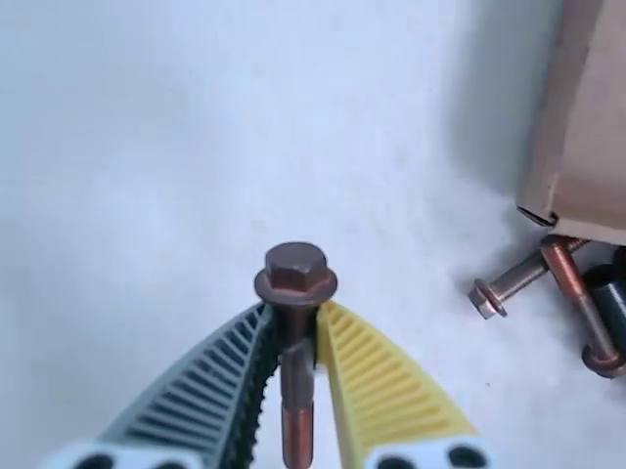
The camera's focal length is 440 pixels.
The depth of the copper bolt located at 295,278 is 10.6 centimetres.
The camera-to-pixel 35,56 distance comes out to 17.7 centimetres.
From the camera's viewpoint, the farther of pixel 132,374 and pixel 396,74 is pixel 132,374.
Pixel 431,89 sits 18.3 centimetres from the camera.
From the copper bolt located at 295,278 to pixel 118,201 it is 12.0 centimetres.
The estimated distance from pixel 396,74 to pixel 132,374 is 18.1 centimetres.
